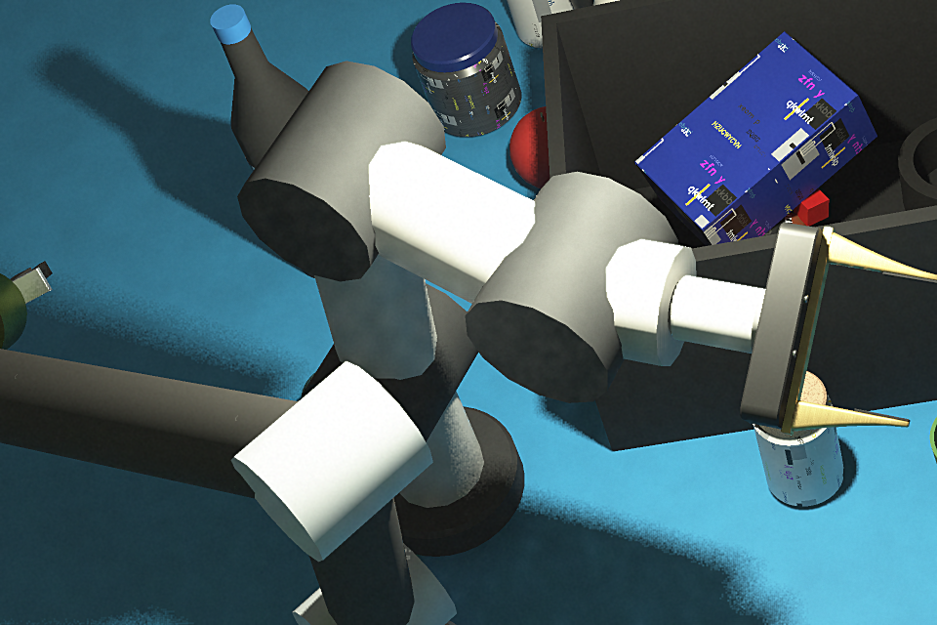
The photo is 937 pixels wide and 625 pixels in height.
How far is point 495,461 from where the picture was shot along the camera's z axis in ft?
5.28

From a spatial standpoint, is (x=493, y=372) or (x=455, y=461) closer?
(x=455, y=461)

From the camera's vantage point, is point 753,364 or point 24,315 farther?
point 24,315

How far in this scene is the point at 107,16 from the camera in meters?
2.17

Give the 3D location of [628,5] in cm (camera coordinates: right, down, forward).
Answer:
(13.3, -25.7, 163.9)

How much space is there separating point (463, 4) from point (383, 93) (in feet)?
1.96

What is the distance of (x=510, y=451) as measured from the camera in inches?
63.50

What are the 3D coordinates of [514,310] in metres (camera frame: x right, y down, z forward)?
(0.028, -0.001, 1.200)

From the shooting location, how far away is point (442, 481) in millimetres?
1573

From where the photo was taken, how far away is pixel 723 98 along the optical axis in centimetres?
161.3

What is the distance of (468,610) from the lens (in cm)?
156.9

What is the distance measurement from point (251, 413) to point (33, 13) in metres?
1.15

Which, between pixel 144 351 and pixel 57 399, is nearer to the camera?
pixel 57 399

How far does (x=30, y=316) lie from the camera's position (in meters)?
1.90

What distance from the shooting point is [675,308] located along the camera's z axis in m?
1.21

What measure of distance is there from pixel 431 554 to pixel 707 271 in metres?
0.34

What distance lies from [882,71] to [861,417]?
23.62 inches
